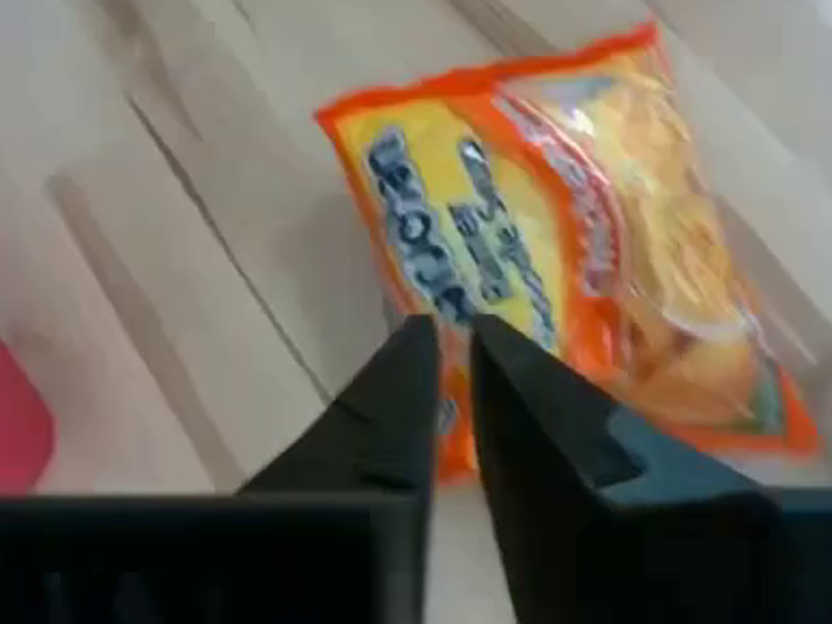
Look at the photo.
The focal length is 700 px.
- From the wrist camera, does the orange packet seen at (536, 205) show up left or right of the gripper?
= right
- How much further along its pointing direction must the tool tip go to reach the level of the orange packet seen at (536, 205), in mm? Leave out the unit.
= 91
